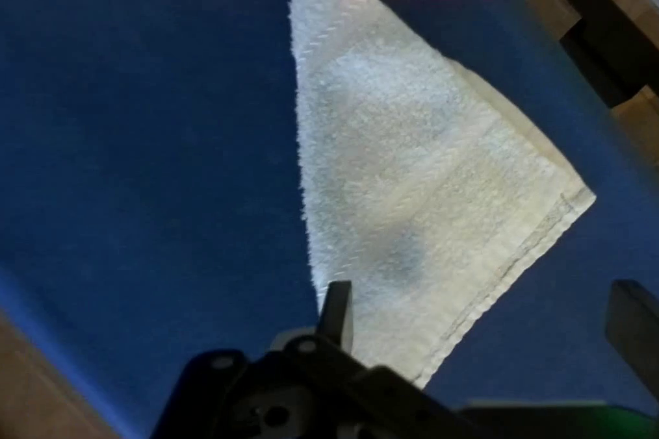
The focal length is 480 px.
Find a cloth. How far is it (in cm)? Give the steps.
Pixel: (445, 193)
Endpoints: (309, 246), (469, 72)
Size in the image = √((469 − 309)² + (246 − 72)²) = 236 px
Physical size ≈ 13.6 cm
Distance from the camera = focal length × physical size / size in the image = 480 × 13.6 / 236 = 27.7 cm
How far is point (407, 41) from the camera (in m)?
0.27
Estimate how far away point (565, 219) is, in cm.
28.3
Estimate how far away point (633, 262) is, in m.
0.29
